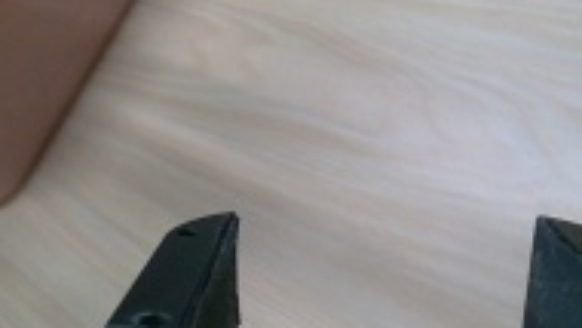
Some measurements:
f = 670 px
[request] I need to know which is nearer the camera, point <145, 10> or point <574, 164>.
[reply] Point <574, 164>
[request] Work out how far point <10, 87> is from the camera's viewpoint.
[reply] About 34.6 cm
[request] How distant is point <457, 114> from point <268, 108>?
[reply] About 8.9 cm
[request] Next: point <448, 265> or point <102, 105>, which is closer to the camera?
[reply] Point <448, 265>
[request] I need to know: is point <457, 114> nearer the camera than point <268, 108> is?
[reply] Yes
